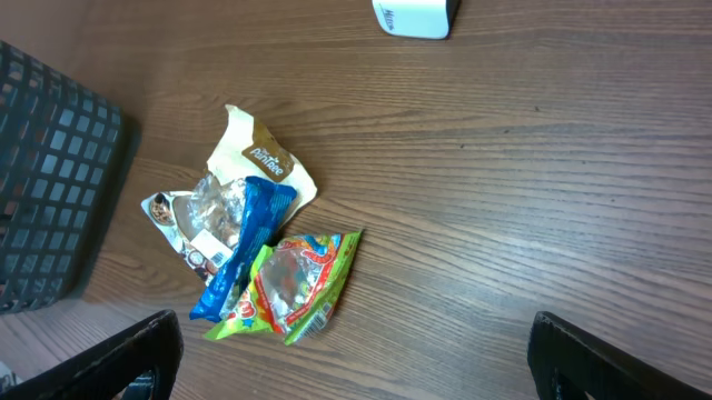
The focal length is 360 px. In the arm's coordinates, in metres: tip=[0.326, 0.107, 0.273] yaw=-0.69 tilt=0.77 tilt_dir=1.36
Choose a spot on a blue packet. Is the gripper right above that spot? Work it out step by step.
Blue packet: pixel (270, 196)
Spot straight below the gripper: (472, 299)
Error right in the image ≈ -0.229 m
Error up in the image ≈ 0.119 m
Image right, in the arm's axes = (cos(yaw), sin(yaw)) = (cos(-0.69), sin(-0.69)) = (0.771, -0.637)
Image up, in the arm's axes = (-sin(yaw), cos(yaw)) = (0.637, 0.771)
Move = error right * image right + error up * image up = -0.229 * (0.771, -0.637) + 0.119 * (0.637, 0.771) = (-0.101, 0.238) m
Goal = tip + move = (0.326, 0.107) + (-0.101, 0.238) = (0.225, 0.345) m
Distance to move = sqrt((-0.101)^2 + 0.238^2) = 0.259 m
Lined up (within 0.02 m)? 0.259 >= 0.02, so no
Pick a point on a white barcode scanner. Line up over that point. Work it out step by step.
White barcode scanner: pixel (414, 18)
Spot straight below the gripper: (472, 299)
Error right in the image ≈ -0.040 m
Error up in the image ≈ 0.306 m
Image right, in the arm's axes = (cos(yaw), sin(yaw)) = (cos(-0.69), sin(-0.69)) = (0.771, -0.637)
Image up, in the arm's axes = (-sin(yaw), cos(yaw)) = (0.637, 0.771)
Move = error right * image right + error up * image up = -0.040 * (0.771, -0.637) + 0.306 * (0.637, 0.771) = (0.164, 0.261) m
Goal = tip + move = (0.326, 0.107) + (0.164, 0.261) = (0.490, 0.368) m
Distance to move = sqrt(0.164^2 + 0.261^2) = 0.308 m
Lined up already (within 0.02 m)? 0.308 >= 0.02, so no
